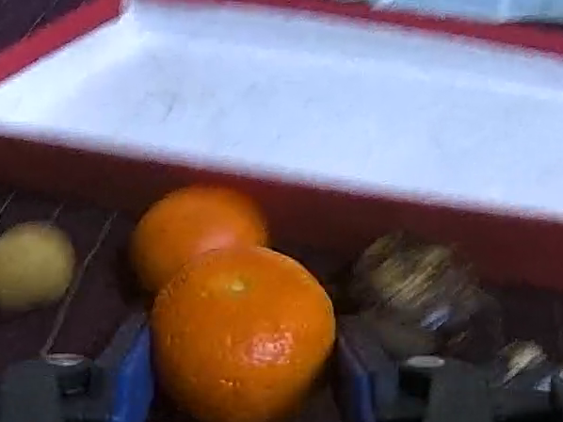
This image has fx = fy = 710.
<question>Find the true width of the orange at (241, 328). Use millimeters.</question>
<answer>34 millimeters</answer>
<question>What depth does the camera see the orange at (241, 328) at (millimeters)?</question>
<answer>126 millimeters</answer>
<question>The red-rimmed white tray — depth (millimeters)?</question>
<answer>308 millimeters</answer>
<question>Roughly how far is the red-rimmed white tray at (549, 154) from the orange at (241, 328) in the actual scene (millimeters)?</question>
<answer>234 millimeters</answer>
